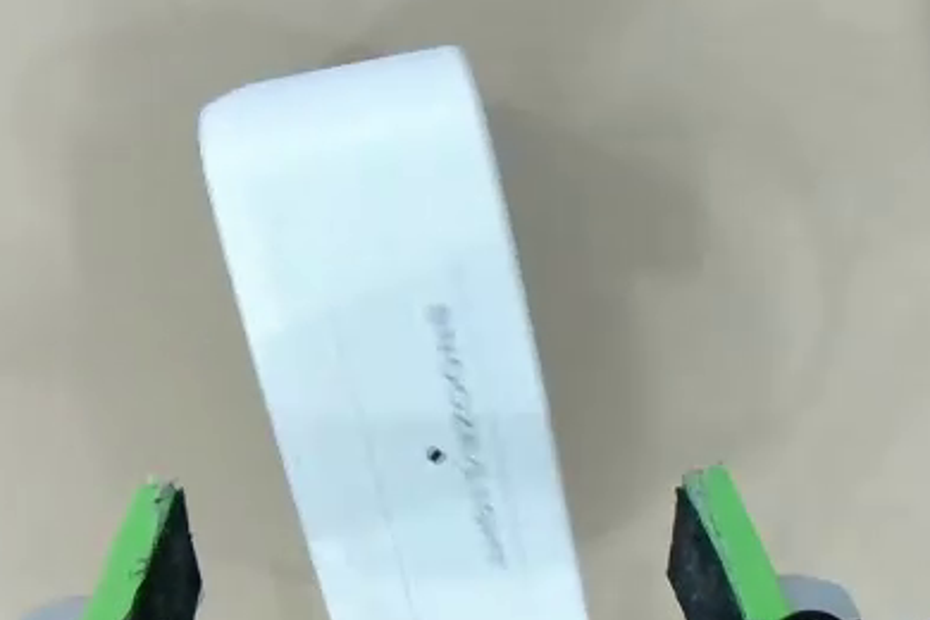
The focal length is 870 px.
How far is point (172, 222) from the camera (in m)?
0.209
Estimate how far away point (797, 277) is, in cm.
21.1
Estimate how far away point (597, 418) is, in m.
0.216
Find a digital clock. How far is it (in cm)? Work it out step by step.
Position in the image: (394, 389)
Edges: (273, 430), (540, 367)
Size in pixels = sqrt((540 - 273)**2 + (430 - 367)**2) = 274 px
Real size ~ 4.6 cm
Depth = focal length * real size / size in pixels = 870 * 4.6 / 274 = 14.6 cm
